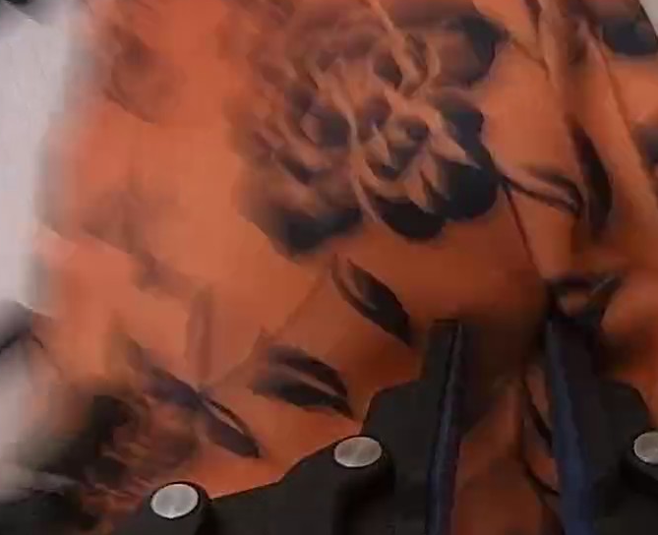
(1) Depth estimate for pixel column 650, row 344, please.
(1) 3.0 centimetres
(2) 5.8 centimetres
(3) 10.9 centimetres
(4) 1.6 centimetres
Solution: (3)
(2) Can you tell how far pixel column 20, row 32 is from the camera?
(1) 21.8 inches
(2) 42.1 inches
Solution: (1)
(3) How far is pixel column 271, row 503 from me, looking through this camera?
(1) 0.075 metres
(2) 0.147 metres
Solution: (1)
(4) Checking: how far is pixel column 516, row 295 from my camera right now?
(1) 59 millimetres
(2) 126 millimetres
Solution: (2)
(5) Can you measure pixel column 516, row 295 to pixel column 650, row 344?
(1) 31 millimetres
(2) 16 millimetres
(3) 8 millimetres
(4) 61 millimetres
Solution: (1)
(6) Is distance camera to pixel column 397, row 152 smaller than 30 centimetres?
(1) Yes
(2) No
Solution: (1)
